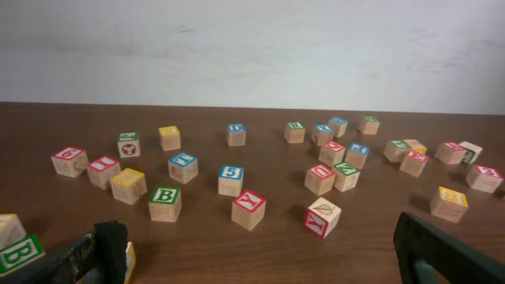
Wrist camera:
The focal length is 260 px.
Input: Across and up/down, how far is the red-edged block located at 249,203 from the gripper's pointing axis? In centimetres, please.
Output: 0.3 cm left / 12.7 cm down.
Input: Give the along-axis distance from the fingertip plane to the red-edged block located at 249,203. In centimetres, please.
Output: About 17.0 cm.
